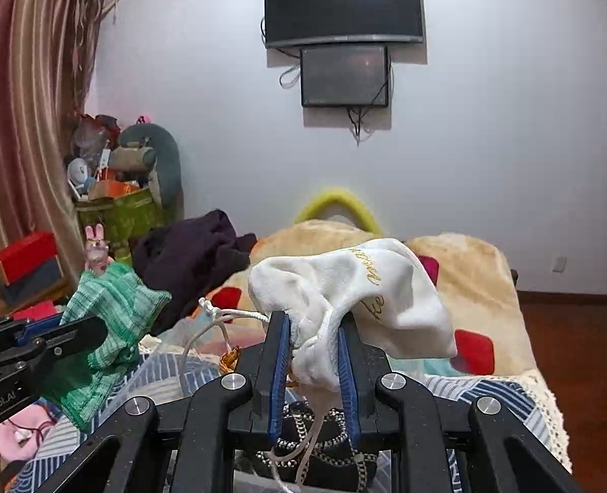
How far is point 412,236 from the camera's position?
151.3 centimetres

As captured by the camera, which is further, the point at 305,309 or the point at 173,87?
the point at 173,87

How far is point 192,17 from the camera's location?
1334mm

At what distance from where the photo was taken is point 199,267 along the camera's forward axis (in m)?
0.72

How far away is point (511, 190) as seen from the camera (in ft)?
4.16

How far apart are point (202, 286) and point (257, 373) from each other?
69.2 centimetres

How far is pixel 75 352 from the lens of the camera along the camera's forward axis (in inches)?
5.48

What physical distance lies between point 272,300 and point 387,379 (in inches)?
2.47

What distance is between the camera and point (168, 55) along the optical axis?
145.4cm

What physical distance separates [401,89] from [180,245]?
114.7 centimetres

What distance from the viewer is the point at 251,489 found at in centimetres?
16.2

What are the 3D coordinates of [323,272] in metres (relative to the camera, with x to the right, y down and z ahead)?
(0.008, 0.011, 0.133)

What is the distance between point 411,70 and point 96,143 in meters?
1.82

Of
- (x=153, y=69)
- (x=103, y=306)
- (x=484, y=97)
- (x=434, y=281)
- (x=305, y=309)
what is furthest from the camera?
(x=153, y=69)

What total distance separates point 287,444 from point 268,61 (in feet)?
5.17

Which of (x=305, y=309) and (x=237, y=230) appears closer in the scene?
(x=305, y=309)

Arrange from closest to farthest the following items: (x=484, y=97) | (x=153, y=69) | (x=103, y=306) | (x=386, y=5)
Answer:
1. (x=103, y=306)
2. (x=386, y=5)
3. (x=484, y=97)
4. (x=153, y=69)

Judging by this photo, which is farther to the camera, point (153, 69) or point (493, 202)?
point (153, 69)

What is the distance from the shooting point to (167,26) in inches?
54.43

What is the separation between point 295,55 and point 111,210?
1184 mm

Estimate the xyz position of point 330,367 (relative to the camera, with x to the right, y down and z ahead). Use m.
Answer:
(0.010, 0.044, 0.109)

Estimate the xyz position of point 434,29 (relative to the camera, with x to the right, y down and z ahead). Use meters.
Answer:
(0.593, -0.993, 1.085)

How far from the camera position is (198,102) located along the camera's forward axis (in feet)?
5.01
